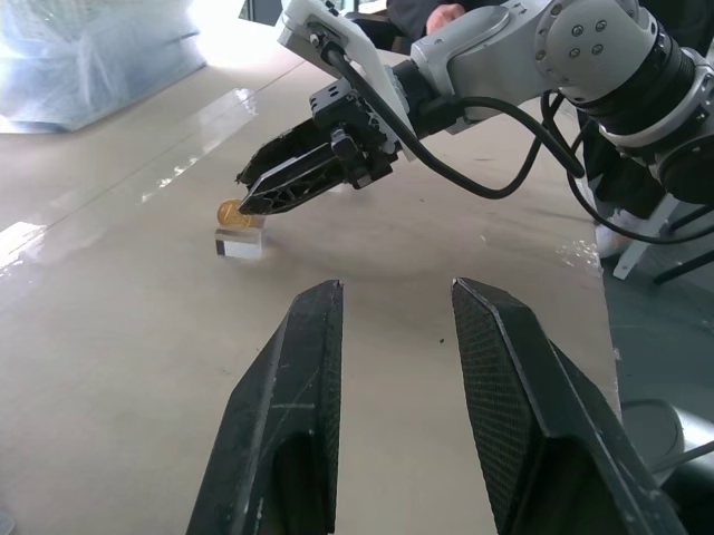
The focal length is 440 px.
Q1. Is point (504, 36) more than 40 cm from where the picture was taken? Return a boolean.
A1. false

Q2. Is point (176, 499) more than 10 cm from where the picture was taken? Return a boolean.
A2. true

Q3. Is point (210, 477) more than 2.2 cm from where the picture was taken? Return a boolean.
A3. true

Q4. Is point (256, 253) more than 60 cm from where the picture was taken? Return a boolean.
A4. false

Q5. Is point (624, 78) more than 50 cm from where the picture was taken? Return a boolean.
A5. false

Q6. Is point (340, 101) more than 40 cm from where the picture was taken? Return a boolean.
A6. false

